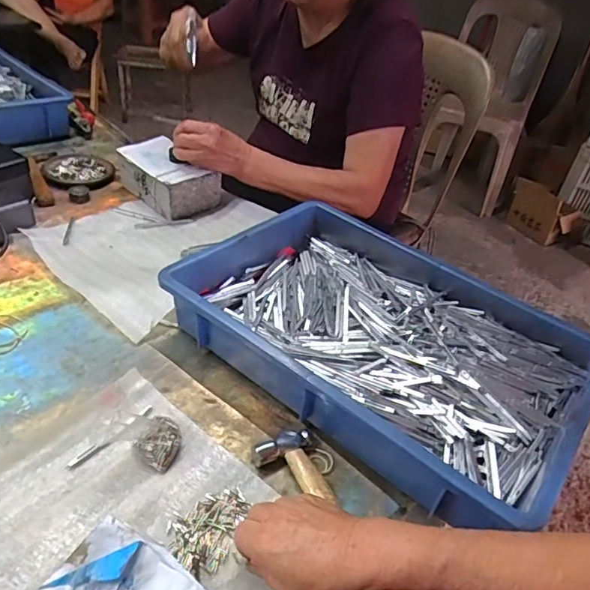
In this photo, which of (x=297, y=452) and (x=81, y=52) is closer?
(x=297, y=452)

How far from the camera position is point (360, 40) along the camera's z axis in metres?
0.780

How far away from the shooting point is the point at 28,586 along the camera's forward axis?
334 mm

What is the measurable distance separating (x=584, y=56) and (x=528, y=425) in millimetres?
1968

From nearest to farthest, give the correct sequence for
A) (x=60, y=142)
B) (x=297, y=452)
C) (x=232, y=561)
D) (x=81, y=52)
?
(x=232, y=561), (x=297, y=452), (x=60, y=142), (x=81, y=52)

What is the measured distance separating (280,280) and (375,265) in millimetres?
135

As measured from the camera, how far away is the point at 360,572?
310 mm

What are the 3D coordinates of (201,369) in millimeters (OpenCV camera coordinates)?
(-103, 83, 536)

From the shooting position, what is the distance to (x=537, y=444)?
17.42 inches

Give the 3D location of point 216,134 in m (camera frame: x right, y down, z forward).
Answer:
(-0.114, -0.232, 0.730)

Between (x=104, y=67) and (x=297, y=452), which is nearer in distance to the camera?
(x=297, y=452)

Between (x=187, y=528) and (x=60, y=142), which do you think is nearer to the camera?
(x=187, y=528)

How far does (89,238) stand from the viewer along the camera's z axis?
692 mm

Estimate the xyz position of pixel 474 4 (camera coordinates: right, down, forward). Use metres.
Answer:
(0.584, -0.941, 1.651)

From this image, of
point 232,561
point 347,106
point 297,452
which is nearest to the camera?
point 232,561

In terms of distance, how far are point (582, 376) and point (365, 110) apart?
1.652 ft

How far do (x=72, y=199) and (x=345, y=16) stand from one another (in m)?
0.512

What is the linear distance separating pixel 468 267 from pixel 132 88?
1.658 metres

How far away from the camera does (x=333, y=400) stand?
431 millimetres

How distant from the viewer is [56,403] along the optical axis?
474 millimetres

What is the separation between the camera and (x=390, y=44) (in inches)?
28.77

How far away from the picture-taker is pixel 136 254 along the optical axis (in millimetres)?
678

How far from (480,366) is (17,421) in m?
0.459
